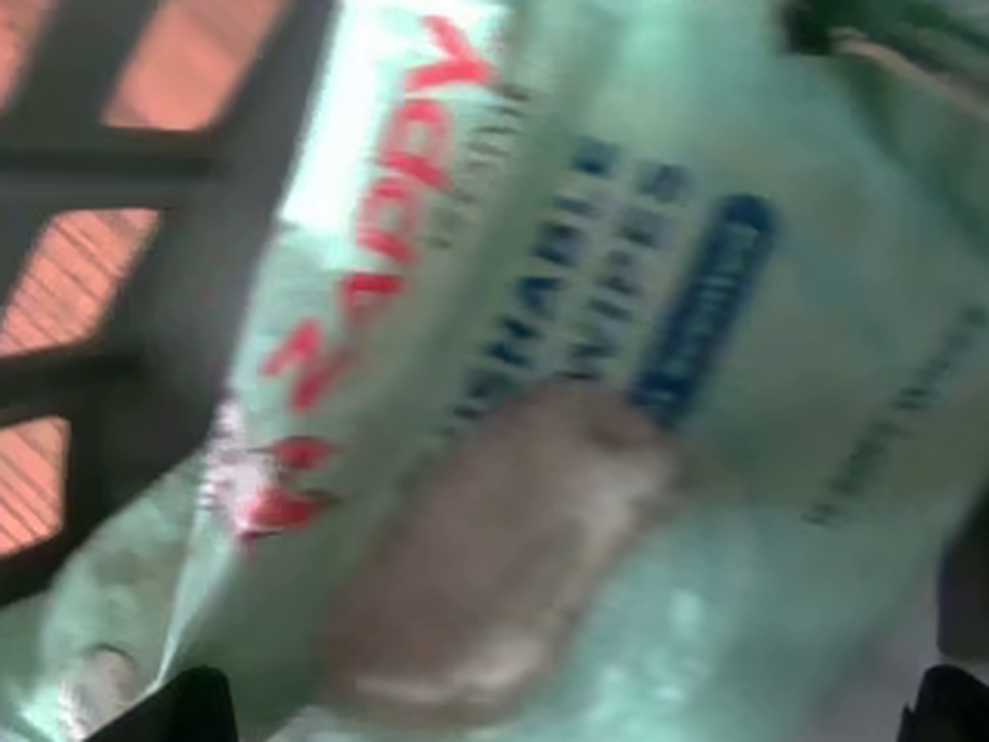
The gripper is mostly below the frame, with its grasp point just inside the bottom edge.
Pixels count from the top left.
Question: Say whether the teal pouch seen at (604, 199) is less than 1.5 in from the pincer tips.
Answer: No.

